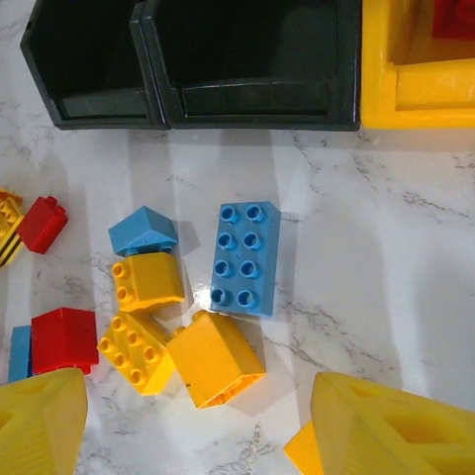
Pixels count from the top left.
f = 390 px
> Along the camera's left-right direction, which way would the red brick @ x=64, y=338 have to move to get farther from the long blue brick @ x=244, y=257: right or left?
Left
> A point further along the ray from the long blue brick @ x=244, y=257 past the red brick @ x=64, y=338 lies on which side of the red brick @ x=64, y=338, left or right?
Left
